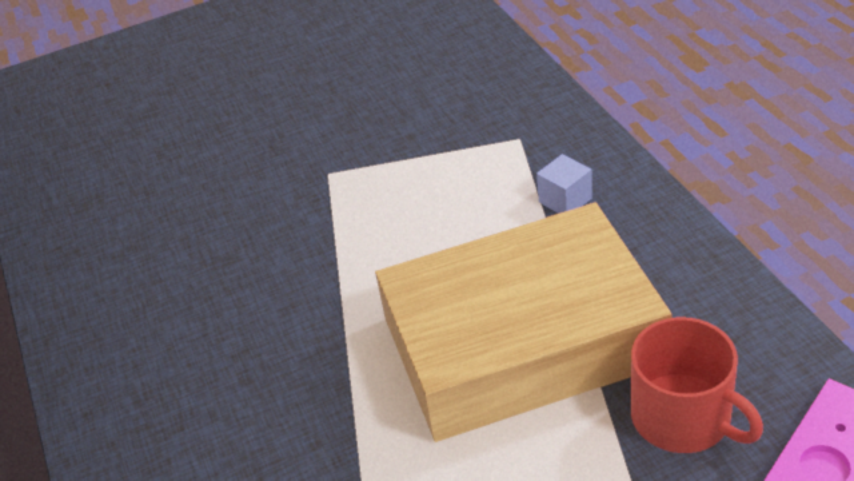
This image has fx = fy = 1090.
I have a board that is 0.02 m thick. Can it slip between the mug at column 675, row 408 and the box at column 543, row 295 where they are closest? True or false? false
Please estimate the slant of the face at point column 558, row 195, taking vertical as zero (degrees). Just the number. 0
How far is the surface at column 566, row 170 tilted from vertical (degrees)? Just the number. 90
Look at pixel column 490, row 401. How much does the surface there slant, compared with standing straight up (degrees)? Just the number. 0
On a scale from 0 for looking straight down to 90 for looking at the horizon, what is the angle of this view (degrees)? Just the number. 47
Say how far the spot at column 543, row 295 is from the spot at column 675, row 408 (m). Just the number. 0.16
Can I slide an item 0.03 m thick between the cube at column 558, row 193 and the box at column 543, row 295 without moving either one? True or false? true
